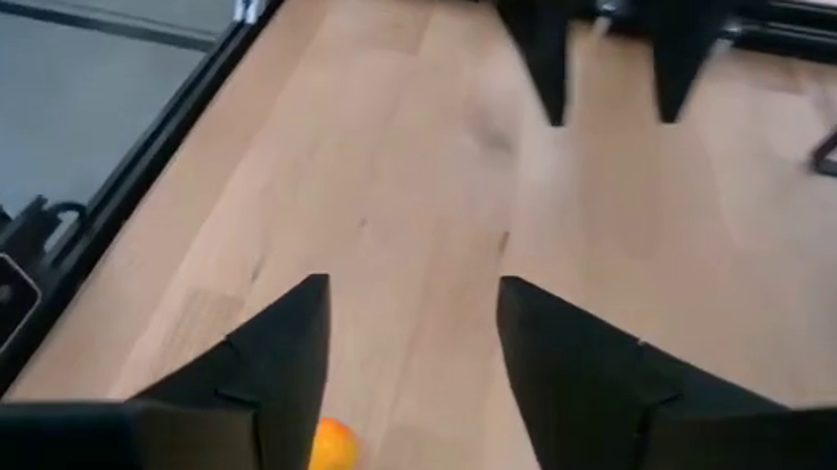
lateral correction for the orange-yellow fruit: Left
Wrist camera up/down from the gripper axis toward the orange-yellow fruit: Down
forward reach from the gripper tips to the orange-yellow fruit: 7.7 centimetres
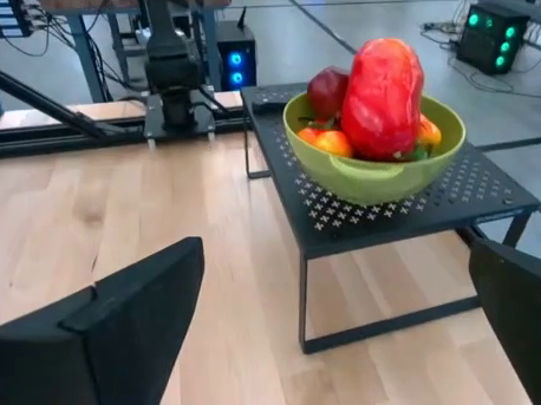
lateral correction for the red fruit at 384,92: Right
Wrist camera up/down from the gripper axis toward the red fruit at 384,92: Up
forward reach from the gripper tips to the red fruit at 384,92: 18.1 centimetres
